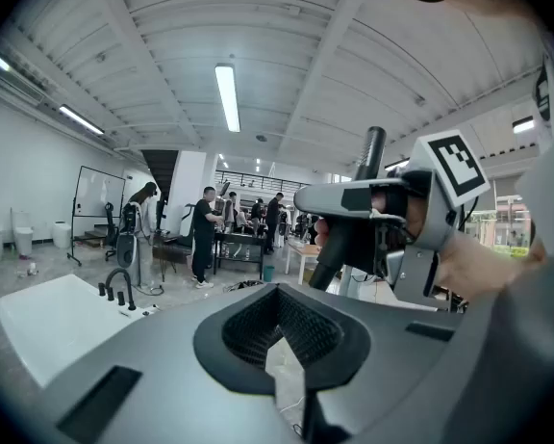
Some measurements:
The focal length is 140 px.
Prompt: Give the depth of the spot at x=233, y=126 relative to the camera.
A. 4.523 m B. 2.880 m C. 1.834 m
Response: C. 1.834 m

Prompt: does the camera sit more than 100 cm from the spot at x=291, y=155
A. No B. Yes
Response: B. Yes

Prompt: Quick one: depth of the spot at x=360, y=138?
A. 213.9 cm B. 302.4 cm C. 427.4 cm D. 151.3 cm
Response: A. 213.9 cm

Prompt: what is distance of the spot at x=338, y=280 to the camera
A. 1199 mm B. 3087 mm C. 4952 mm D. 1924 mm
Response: B. 3087 mm

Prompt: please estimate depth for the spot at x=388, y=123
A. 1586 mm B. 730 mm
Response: A. 1586 mm

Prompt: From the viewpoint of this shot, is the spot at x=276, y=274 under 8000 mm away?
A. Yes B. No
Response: A. Yes

